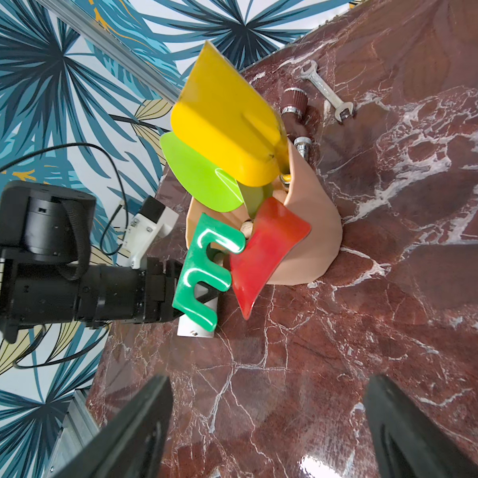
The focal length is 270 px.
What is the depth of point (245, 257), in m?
0.181
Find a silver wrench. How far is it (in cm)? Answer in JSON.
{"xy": [344, 106], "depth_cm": 34.9}
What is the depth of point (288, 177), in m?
0.223
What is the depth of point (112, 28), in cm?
60.7
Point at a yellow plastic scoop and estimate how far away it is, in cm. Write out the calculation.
Position in the image: (224, 120)
Opposite edges: (186, 81), (277, 177)
Size in the image = √((277 - 186)² + (177 - 81)²) = 132 px
Physical size ≈ 8.4 cm
Depth = focal length × physical size / size in the image = 270 × 8.4 / 132 = 17.2 cm
